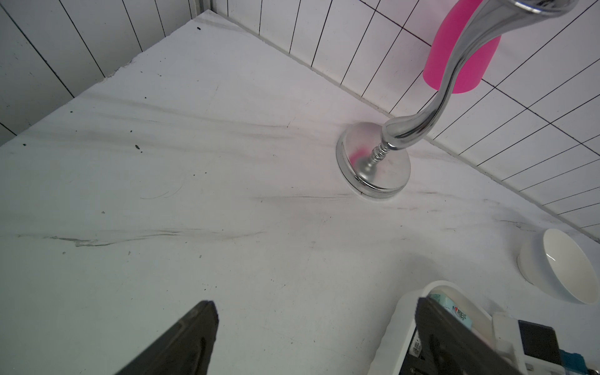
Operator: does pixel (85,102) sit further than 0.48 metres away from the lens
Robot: no
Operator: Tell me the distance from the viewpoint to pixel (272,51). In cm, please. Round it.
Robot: I'd estimate 44 centimetres.
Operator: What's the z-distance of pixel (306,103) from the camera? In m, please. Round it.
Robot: It's 0.41 metres away.
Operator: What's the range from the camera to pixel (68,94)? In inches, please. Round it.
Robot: Somewhere near 12 inches.
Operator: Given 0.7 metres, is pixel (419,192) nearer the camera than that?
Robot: yes
